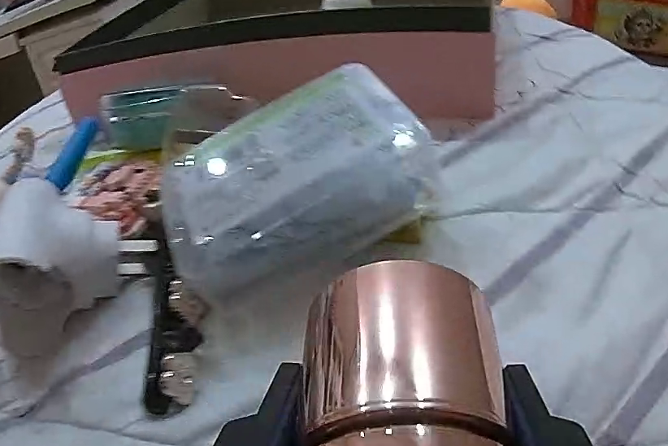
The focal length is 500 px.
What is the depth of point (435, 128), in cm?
23.9
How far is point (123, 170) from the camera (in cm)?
19.8
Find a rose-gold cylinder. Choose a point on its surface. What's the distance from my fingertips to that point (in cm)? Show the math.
Where the fingertips would meet: pixel (403, 390), depth ≈ 12.9 cm
Rose-gold cylinder: pixel (402, 412), depth ≈ 8.4 cm
Forward = object depth - fingertip depth = 8.4 - 12.9 = -4.5 cm
Right of the fingertips ≈ -0.1 cm
Down from the fingertips ≈ -0.9 cm
Distance = √(forward² + right² + down²) = √((-4.5)² + (-0.1)² + (-0.9)²) = 4.6 cm
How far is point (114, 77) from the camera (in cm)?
25.9
